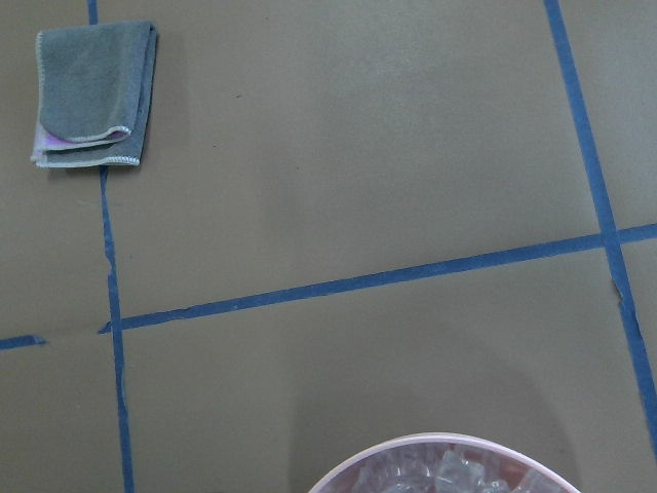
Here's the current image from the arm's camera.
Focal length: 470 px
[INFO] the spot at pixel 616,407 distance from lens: 0.325 metres
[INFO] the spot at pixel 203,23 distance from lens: 0.434 metres
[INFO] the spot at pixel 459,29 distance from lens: 0.380 metres
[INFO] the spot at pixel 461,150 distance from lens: 0.368 metres
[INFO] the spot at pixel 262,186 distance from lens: 0.402 metres
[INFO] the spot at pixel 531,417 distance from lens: 0.336 metres
